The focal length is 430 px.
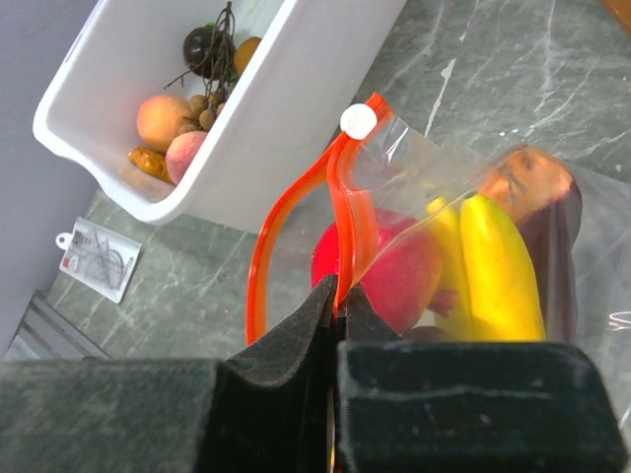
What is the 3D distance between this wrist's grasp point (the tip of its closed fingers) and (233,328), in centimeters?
33.0

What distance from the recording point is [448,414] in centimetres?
2.9

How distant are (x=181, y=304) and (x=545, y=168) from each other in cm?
41.4

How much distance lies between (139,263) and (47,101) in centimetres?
21.2

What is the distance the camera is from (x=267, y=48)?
0.318 m

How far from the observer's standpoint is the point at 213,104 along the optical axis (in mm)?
530

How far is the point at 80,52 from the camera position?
505 millimetres

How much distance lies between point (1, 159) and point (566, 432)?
2.427 ft

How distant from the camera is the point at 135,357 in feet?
1.738

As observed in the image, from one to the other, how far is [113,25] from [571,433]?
1.985 ft

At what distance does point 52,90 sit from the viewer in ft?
1.676

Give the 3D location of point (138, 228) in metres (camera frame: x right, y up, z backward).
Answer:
(-0.236, 0.011, -0.598)

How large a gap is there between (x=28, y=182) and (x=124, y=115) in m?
0.204

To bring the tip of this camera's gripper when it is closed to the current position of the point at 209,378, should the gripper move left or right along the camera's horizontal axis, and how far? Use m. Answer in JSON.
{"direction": "left", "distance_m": 0.017}

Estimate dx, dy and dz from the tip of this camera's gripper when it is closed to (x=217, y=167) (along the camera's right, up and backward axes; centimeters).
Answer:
(-8.3, 7.2, -18.9)

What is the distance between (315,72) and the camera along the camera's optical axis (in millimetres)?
375

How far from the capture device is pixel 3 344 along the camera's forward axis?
0.682m

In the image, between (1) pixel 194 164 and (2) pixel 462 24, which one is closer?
(1) pixel 194 164

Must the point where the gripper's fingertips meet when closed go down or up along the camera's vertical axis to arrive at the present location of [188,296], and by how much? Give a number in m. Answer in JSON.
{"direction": "down", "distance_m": 0.050}

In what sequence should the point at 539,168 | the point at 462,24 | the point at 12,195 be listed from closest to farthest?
the point at 539,168 < the point at 462,24 < the point at 12,195

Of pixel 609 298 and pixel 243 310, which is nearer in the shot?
pixel 609 298

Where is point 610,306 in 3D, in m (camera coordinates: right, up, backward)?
(0.202, -0.048, -0.273)

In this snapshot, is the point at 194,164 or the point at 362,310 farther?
the point at 194,164

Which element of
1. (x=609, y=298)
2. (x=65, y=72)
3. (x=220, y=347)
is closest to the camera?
(x=609, y=298)

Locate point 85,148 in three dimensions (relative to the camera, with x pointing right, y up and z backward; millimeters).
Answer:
(-249, 96, -488)

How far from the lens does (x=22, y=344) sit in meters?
0.673

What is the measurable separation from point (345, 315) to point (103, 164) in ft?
1.381
